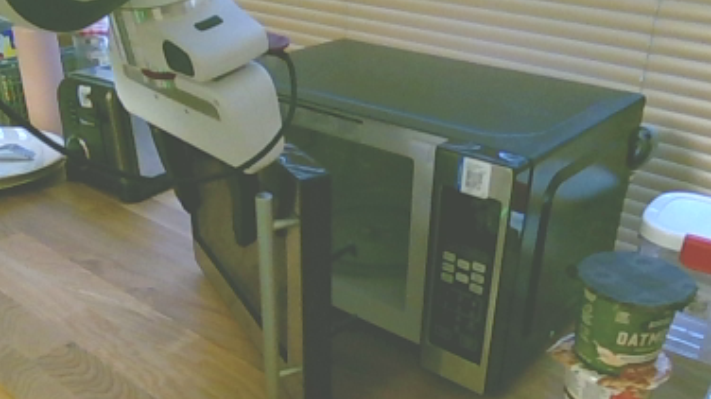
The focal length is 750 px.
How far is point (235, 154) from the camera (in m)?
0.577
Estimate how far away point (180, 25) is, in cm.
53.9
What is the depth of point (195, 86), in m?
0.549
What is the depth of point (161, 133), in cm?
67.3
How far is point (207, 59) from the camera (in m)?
0.520
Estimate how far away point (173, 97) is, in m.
0.607
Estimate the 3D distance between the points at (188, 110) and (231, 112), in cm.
7.2
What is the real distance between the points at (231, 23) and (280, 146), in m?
0.096
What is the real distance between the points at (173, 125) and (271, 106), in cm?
11.3
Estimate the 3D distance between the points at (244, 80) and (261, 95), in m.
0.017
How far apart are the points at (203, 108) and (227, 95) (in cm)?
5.3
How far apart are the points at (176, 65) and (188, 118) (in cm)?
6.7
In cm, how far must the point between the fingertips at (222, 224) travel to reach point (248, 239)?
4.8
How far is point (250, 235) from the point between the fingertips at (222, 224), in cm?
4.9
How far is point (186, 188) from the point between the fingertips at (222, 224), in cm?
4.9
